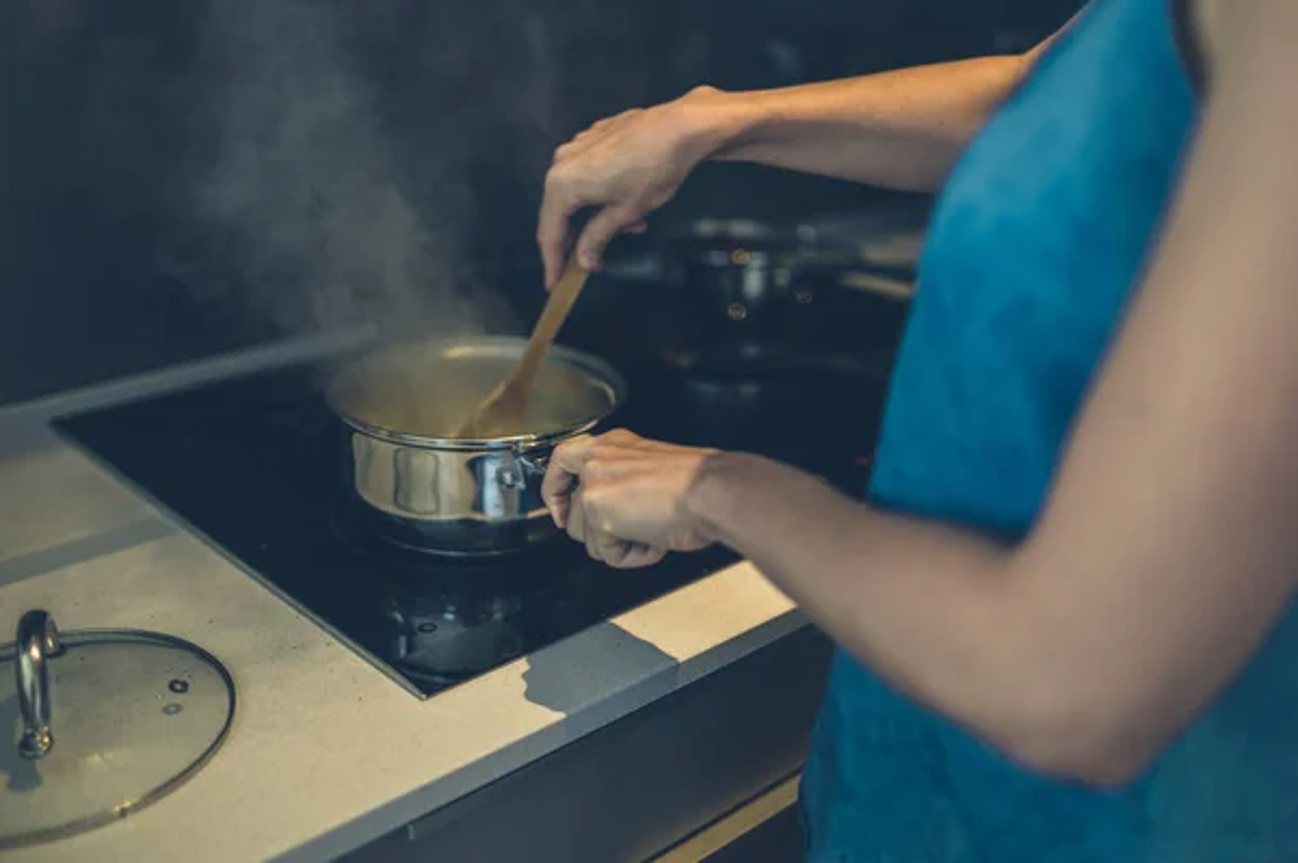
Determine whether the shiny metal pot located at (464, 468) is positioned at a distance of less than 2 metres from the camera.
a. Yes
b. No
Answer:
a
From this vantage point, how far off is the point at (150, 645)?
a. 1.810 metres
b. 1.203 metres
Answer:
b
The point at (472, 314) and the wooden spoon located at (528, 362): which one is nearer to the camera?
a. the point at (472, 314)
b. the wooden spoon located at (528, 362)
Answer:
b
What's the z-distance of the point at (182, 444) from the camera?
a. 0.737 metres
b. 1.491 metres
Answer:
b
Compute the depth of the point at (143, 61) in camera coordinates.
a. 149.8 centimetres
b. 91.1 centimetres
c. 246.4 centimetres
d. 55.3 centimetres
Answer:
a
